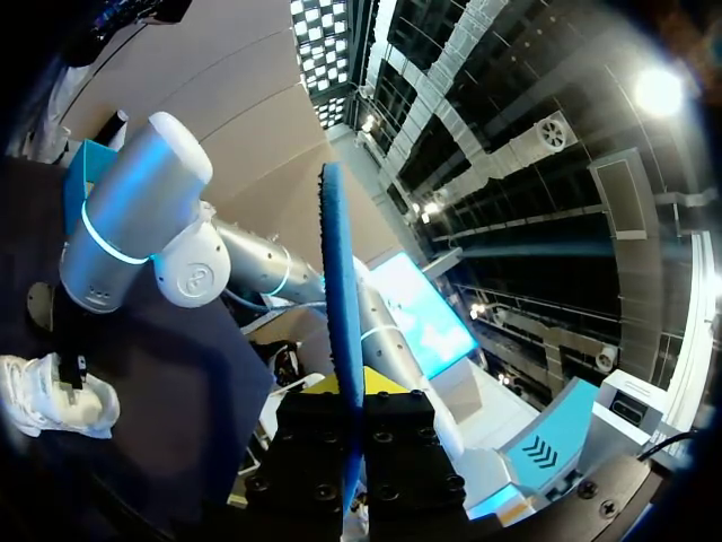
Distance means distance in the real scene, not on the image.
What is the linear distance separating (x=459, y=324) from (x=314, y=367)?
1357 mm

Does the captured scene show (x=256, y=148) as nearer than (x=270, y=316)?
No

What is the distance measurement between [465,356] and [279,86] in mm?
2892

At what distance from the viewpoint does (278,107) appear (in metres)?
1.90

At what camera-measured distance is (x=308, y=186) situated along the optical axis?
94.85 inches

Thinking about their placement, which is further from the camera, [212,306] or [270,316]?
[270,316]

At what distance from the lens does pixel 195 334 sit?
2.089ft

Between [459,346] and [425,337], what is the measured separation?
262 mm

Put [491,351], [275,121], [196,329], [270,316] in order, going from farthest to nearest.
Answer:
[491,351] > [275,121] > [270,316] > [196,329]

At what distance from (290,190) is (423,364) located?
2.14 metres

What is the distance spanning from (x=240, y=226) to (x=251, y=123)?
113.5cm

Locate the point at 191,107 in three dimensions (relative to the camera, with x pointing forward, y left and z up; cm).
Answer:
(131.1, 148.8, 150.1)

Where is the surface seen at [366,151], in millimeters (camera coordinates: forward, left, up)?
(9078, -313, 5251)

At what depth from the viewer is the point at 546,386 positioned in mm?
6022

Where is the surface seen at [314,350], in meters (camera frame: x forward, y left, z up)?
(2.139, 0.417, -0.692)

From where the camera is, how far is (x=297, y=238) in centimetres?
234.0

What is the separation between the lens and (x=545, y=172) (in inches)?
142.78

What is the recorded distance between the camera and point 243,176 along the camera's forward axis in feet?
7.56

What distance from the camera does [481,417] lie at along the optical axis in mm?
2272

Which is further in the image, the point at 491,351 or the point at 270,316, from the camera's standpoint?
the point at 491,351

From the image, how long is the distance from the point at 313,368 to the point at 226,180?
7.284 ft

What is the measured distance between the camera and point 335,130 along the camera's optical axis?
8.90 meters

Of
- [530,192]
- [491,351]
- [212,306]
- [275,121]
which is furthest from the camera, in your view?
[491,351]
